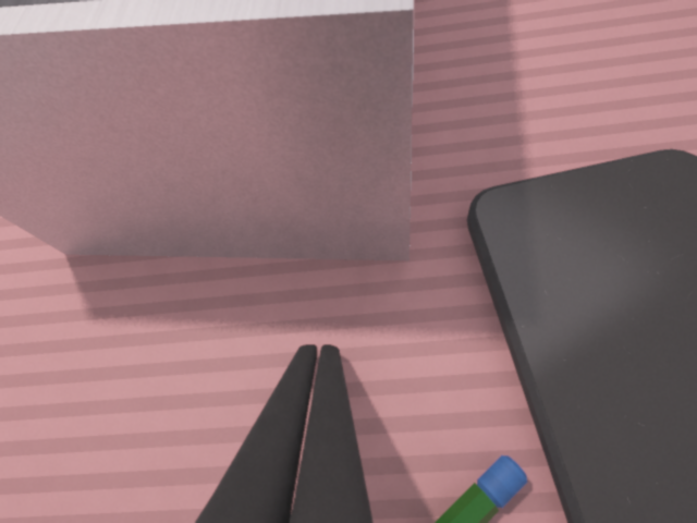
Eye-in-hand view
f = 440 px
> Find the distance between the surface at (10, 376) and the surface at (93, 25).
Around 12.5 cm, point to point.
> From where this photo was taken, how far away is the phone at (603, 327)?
Depth: 11.8 cm.
> depth from camera for the surface at (131, 326)
14.4 cm.
> Quick check: how far is the surface at (431, 59) from the phone at (603, 327)?
About 12.1 cm.
> Tell me the distance from the viewpoint to the surface at (255, 388).
It's roughly 13.1 cm from the lens.
